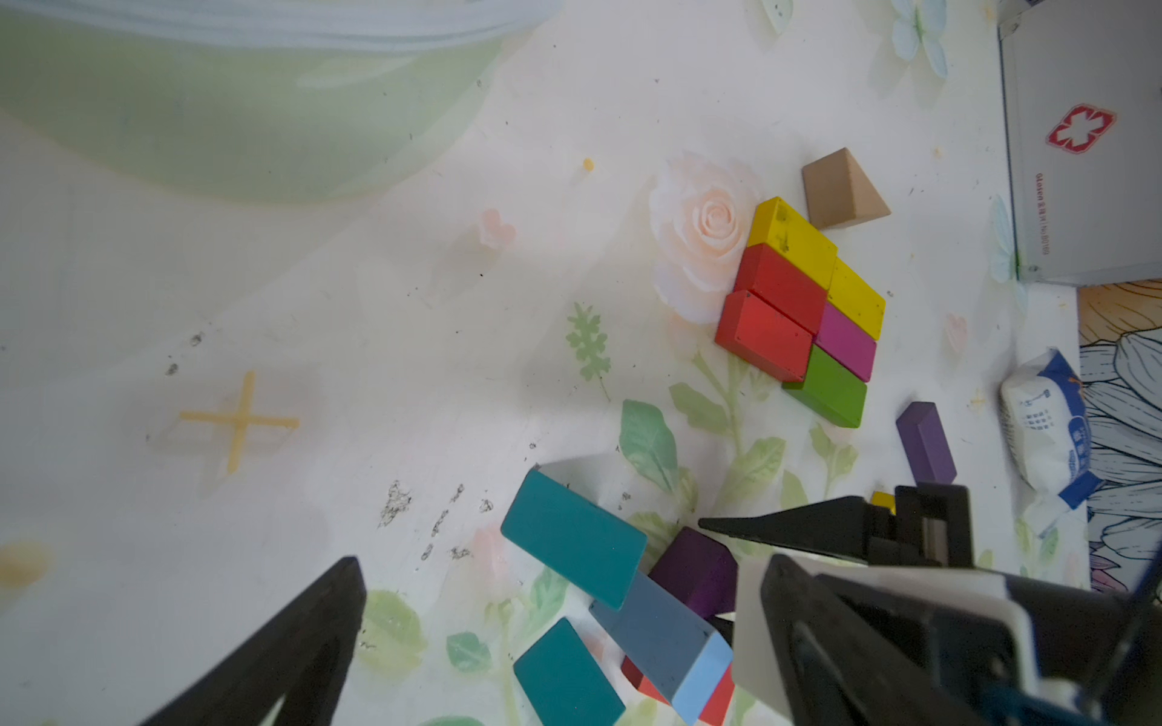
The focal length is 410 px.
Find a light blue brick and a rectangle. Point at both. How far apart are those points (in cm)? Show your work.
Light blue brick: pixel (672, 644), depth ~ 15.6 cm
Rectangle: pixel (554, 523), depth ~ 17.0 cm
Gap in the image plane ~ 5.9 cm
Depth gap = 17.0 - 15.6 = 1.4 cm
Straight-line distance = sqrt(gap in the image plane**2 + depth gap**2) = sqrt(5.9**2 + 1.4**2) = 6.1 cm
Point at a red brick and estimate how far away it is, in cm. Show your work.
Position in the image: (760, 334)
Edges: (750, 363), (780, 313)
Apparent span = sqrt((780 - 750)**2 + (363 - 313)**2) = 58 px
Physical span ~ 3.3 cm
Distance from the camera = focal length * physical span / apparent span = 410 * 3.3 / 58 = 23.3 cm
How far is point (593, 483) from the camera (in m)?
0.198
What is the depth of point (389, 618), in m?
0.157
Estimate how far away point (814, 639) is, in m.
0.078
